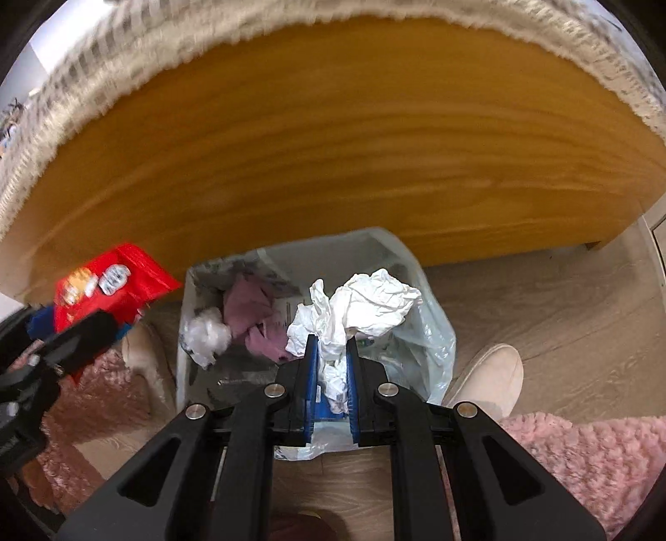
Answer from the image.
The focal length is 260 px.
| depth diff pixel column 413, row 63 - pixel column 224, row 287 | -21.9 centimeters |
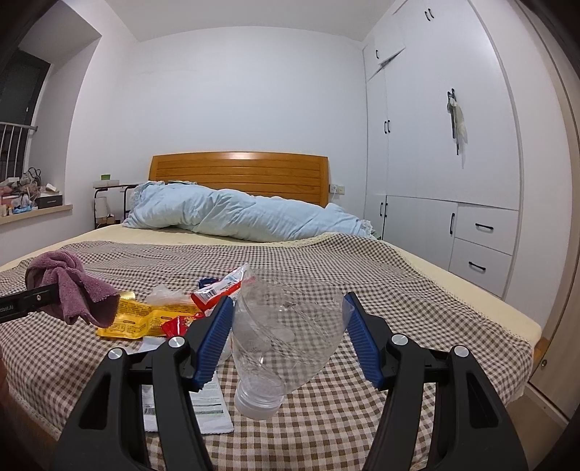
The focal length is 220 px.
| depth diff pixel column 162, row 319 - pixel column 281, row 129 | -172.1 centimeters |
